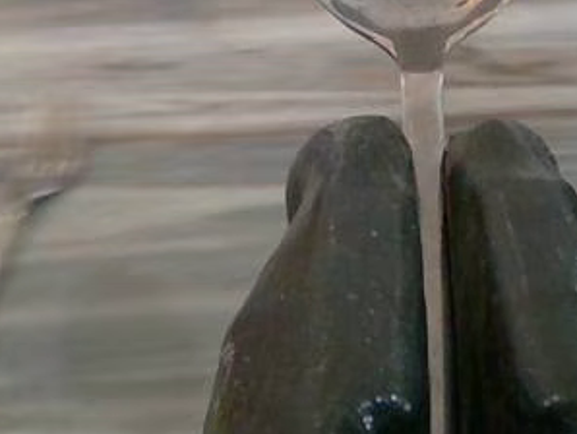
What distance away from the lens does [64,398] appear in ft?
0.749

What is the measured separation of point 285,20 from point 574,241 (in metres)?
0.382

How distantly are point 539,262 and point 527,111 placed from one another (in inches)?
11.17

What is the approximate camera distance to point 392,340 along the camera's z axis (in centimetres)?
6.2

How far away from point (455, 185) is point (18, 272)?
0.217 meters

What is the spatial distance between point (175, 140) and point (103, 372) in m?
0.126

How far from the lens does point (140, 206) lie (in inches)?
11.69

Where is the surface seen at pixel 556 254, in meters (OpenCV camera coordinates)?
(0.023, 0.003, 0.067)

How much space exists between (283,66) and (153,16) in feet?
0.363

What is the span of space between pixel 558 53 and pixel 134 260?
9.18 inches

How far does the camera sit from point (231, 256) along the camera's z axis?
27.0 centimetres

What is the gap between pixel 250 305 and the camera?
0.229 feet

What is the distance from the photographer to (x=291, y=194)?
3.94 inches

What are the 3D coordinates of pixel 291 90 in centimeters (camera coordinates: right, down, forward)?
(0.1, -6.0, 36.2)

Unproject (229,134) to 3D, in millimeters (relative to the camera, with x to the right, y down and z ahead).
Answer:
(-25, -36, 334)

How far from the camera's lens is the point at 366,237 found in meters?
0.071

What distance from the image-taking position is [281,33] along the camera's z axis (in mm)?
417

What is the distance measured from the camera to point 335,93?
35.7 cm
